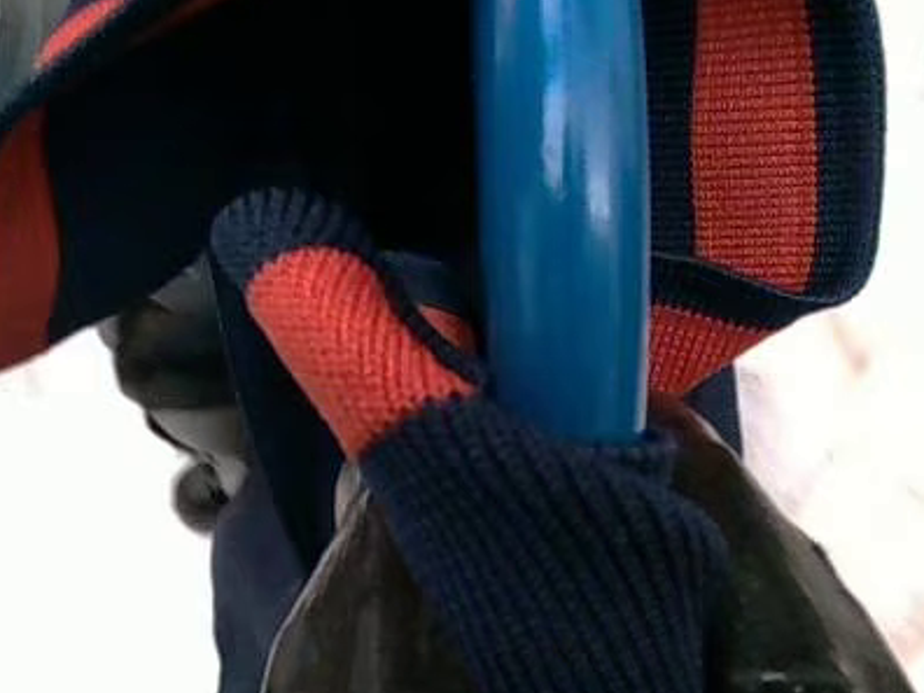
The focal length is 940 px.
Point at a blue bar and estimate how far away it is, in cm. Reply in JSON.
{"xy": [561, 54], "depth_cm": 6.1}
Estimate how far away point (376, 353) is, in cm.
6.3
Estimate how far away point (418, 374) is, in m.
0.062
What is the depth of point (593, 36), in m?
0.061
